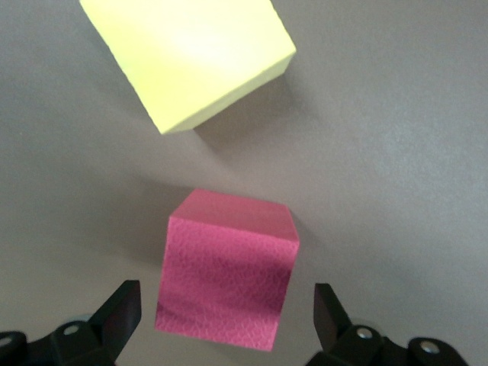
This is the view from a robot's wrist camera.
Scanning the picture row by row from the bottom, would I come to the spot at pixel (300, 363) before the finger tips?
Yes.
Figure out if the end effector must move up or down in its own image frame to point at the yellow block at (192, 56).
From the wrist cam's viewpoint, getting the tool on the yellow block at (192, 56) means going up.
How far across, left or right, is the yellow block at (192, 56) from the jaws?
The horizontal offset in the image from the tool tip to the yellow block at (192, 56) is 1.1 cm left.
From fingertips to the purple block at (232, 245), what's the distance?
The straight-line distance between the gripper tips and the purple block at (232, 245) is 4.9 cm.
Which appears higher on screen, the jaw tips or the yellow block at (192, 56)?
In the shot, the yellow block at (192, 56) appears higher than the jaw tips.
